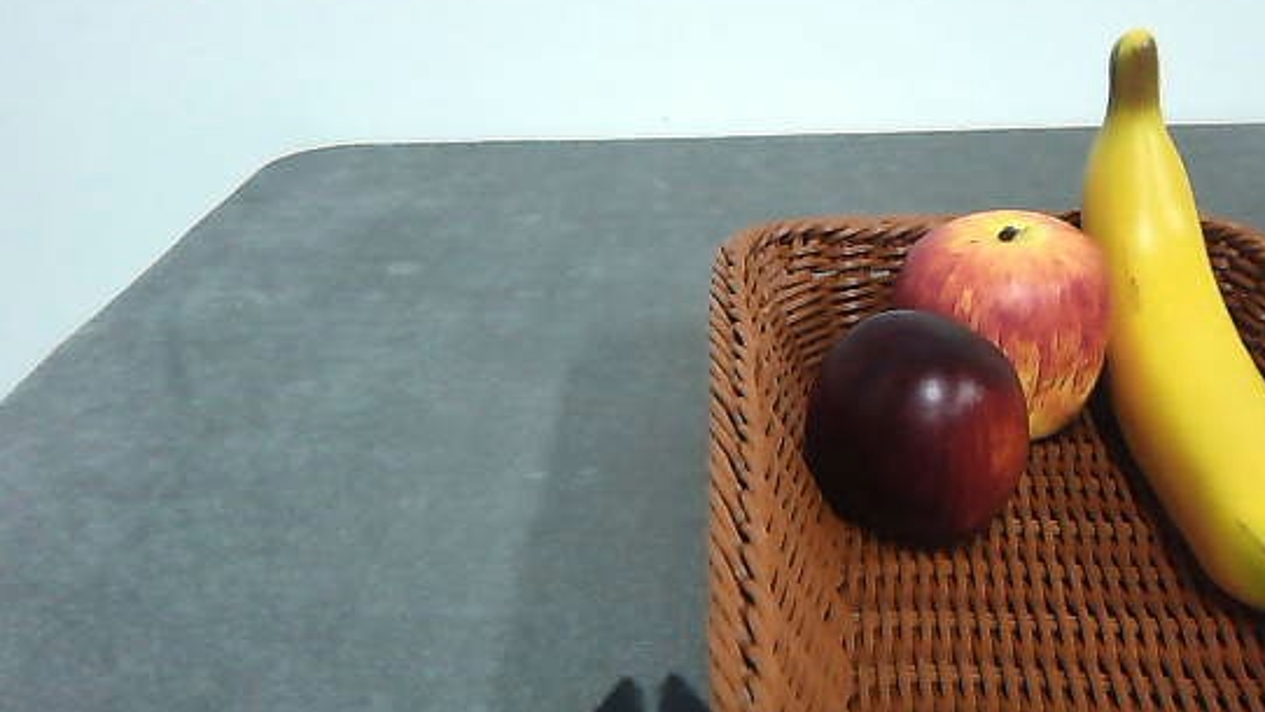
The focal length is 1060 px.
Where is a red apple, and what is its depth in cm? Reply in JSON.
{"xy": [1021, 276], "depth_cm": 32.3}
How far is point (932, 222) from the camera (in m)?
0.389
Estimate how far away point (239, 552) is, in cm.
33.6
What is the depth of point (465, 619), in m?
0.308
